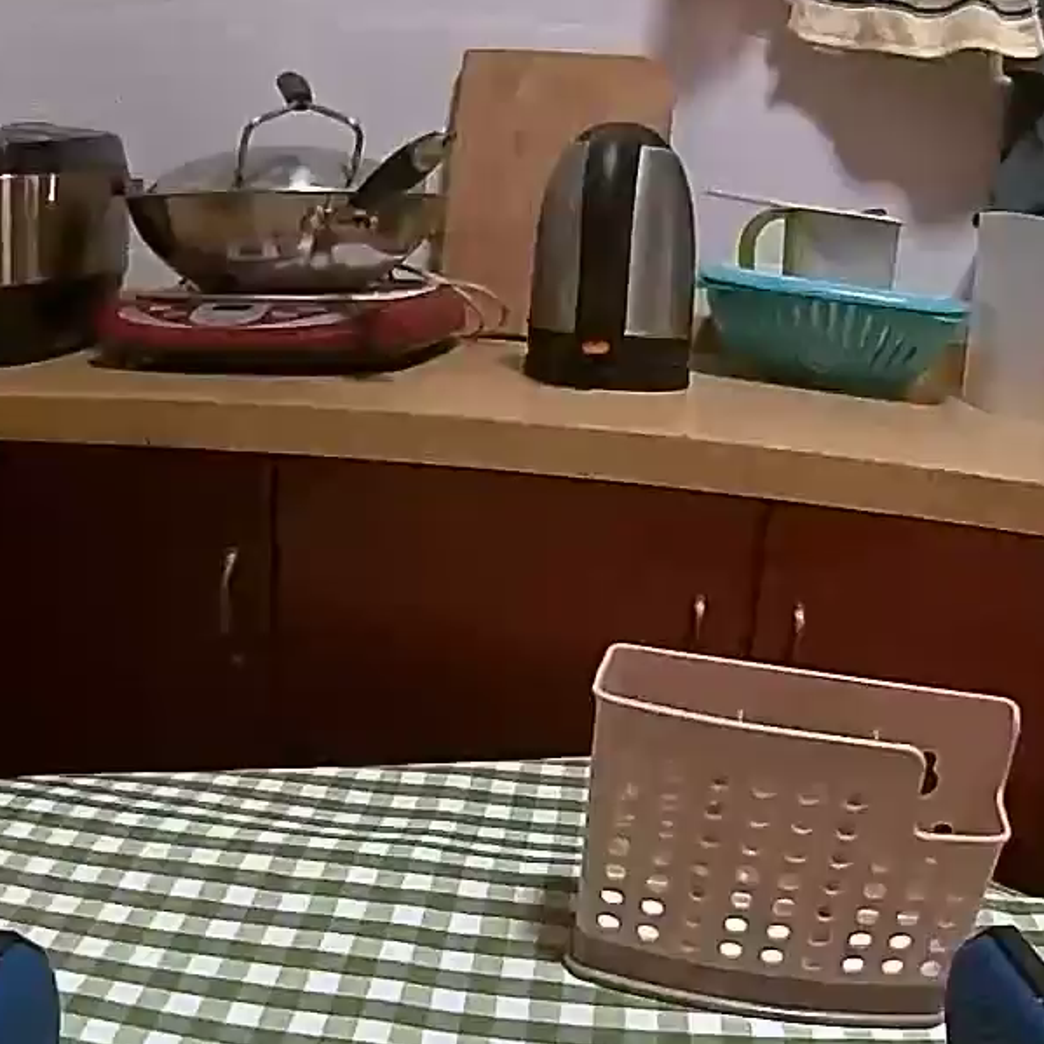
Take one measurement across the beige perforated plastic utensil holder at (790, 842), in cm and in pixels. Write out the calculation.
Real size ≈ 15.5 cm
Opposite edges: (765, 1009), (814, 671)
Size in the image = √((814 - 765)² + (1009 - 671)²) = 342 px
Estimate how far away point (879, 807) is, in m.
0.41
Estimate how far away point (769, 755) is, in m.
0.41
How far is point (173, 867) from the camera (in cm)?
54.1
